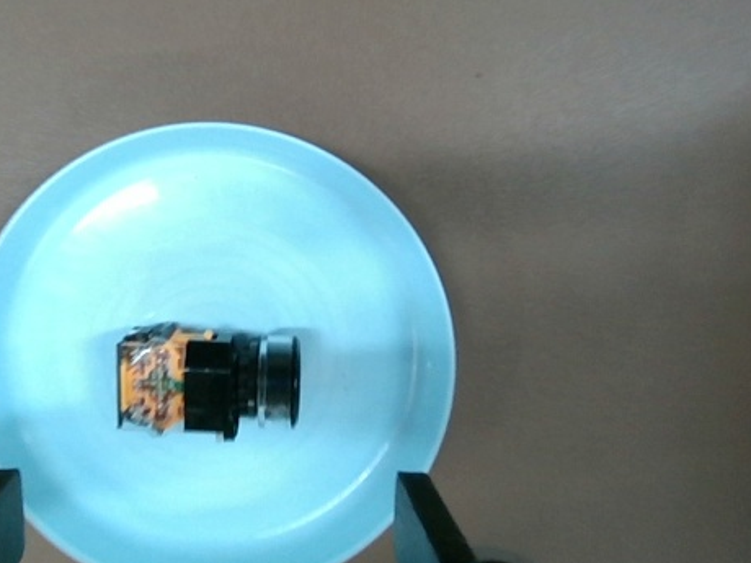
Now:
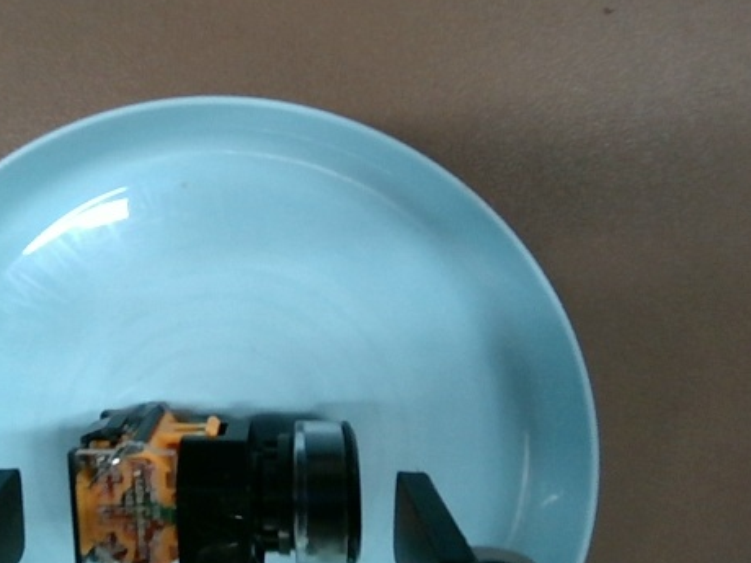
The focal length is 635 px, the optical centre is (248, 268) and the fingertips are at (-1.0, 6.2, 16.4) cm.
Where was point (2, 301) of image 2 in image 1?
[70, 249]
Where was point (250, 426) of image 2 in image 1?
[232, 338]
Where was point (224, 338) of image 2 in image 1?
[218, 281]
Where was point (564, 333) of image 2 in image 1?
[437, 289]
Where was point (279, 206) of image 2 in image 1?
[260, 195]
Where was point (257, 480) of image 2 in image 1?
[235, 369]
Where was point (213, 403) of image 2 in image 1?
[208, 324]
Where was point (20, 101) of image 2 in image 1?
[87, 117]
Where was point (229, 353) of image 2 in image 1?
[221, 291]
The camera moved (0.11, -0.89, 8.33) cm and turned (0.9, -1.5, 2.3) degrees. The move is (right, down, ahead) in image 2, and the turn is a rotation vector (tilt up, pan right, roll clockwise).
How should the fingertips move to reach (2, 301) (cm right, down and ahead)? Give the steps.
In image 1: (70, 249)
Lens distortion: small
With the camera's turn undone = (70, 249) rotated by (-0.9, 1.5, -2.3) degrees = (87, 266)
Shift in x = 87 - 2 = 85 px
Pixels from centre = 87 - 248 = -161 px
Depth = (focal length * move right - pixels from centre * move ahead) / shift = (635 * 0.11 - (-161) * 8.33) / 85 = (69.85 - (-1341.13)) / 85 = 1410.98 / 85 = 16.6 cm
Right of the camera = (x - centre x) * depth / focal length = (2 - 248) * 16.6 / 635 = -6.4 cm
Down from the camera = (y - centre y) * depth / focal length = (301 - 268) * 16.6 / 635 = 0.9 cm
Offset = (right, down, depth) - fingertips = (-6.4, 0.9, 16.6) - (-1.0, 6.2, 16.4) = (-5.4, -5.3, 0.2) cm
Between the fingers? no
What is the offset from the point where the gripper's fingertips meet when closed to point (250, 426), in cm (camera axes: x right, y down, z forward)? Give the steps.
In image 1: (232, 338)
Lens distortion: small
With the camera's turn undone = (232, 338) rotated by (-0.9, 1.5, -2.3) degrees = (252, 348)
Shift in y = 348 - 426 = -78 px
Pixels from centre = 348 - 268 = 80 px
Depth = (focal length * move down - pixels from centre * move ahead) / shift = (635 * (-0.89) - 80 * 8.33) / (-78) = (-565.15 - 666.4) / (-78) = -1231.55 / (-78) = 15.8 cm
Right of the camera = (x - centre x) * depth / focal length = (250 - 248) * 15.8 / 635 = 0.0 cm
Down from the camera = (y - centre y) * depth / focal length = (426 - 268) * 15.8 / 635 = 3.9 cm
Offset = (right, down, depth) - fingertips = (0.0, 3.9, 15.8) - (-1.0, 6.2, 16.4) = (1.0, -2.3, -0.6) cm
Between the fingers? no
